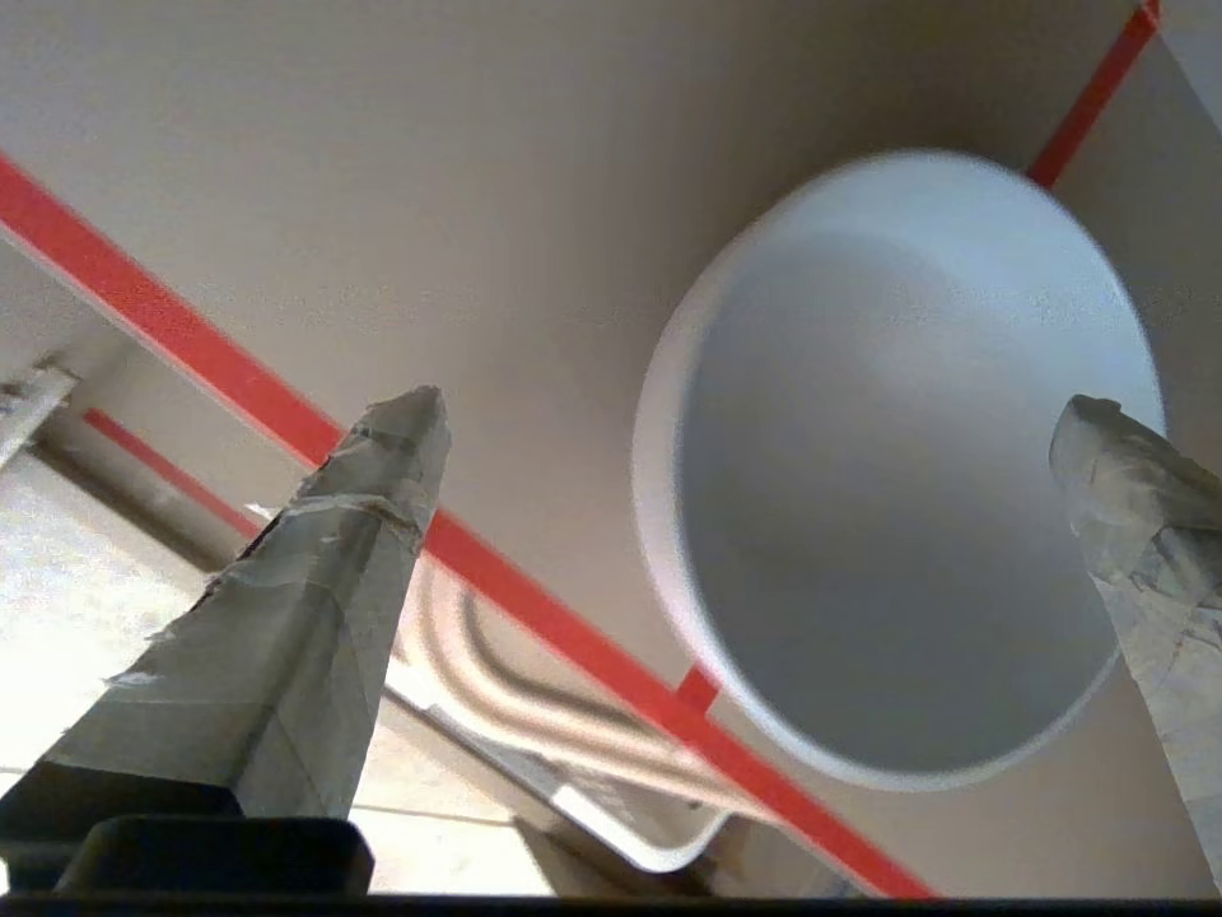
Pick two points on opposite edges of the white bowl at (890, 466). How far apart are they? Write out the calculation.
Real span ≈ 11.2 cm
Edge pixels: (828, 772), (955, 155)
Span in the image = √((955 - 828)² + (772 - 155)²) = 630 px
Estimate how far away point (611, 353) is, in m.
0.18
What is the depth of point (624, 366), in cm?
18.5
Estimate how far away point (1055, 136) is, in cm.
24.0
